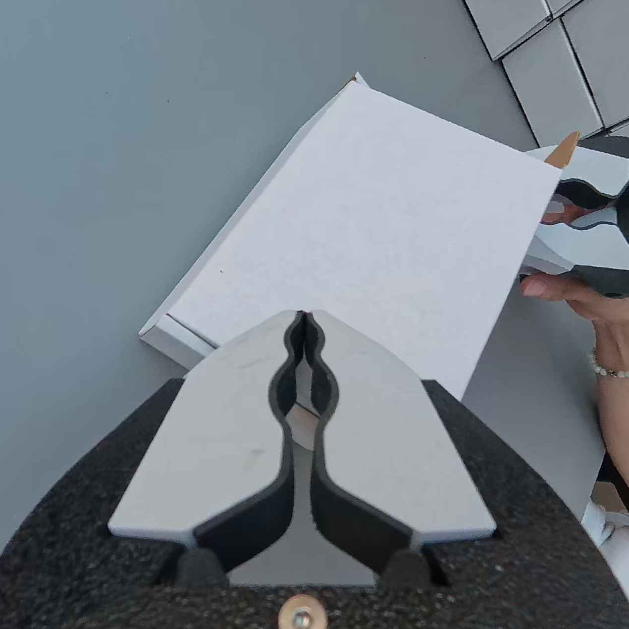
Query: In this image, is the spot at (x=16, y=463) over 30 centimetres away from the camera? (Y/N)
Result: N
Query: If I'm looking through this camera, how far away is the spot at (x=160, y=99)? A rough figure will do. Don't use digits.
Result: twenty-one centimetres
Query: Straight-line distance, the spot at (x=235, y=564) to the spot at (x=320, y=480)? A rough figure will do. Don't use digits.
Result: two centimetres
Query: How far do you reckon the spot at (x=386, y=208) is from the spot at (x=252, y=294)? A rough figure will do. Don't use digits.
Result: seven centimetres
Query: how far is the spot at (x=16, y=463) from the spot at (x=160, y=99) in real life
A rough figure will do. Don't use digits.
Result: eighteen centimetres
Query: Depth-wise, which is further back, the spot at (x=320, y=480) or the spot at (x=26, y=58)?
Result: the spot at (x=26, y=58)
Query: Is the spot at (x=386, y=208) nearer the camera than the spot at (x=252, y=294) is? (Y/N)
Result: N
Query: distance camera the spot at (x=235, y=564)
A rough figure will do. Don't use digits.
Result: seven centimetres
